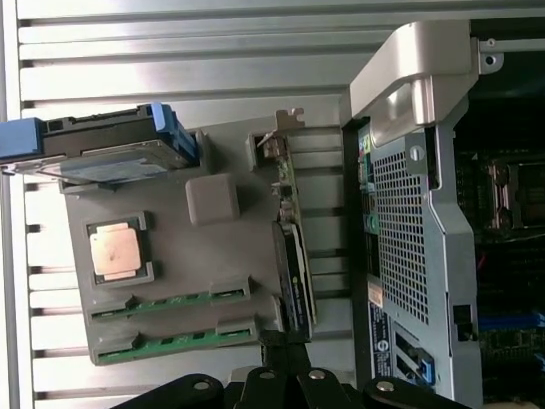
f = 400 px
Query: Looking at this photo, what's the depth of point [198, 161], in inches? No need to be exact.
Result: 13
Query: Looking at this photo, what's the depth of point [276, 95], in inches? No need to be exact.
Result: 15
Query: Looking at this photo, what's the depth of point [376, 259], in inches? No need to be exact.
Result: 13
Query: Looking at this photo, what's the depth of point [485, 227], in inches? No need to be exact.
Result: 15
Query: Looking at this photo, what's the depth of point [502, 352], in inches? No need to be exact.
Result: 15
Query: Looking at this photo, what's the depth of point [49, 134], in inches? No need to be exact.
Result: 9
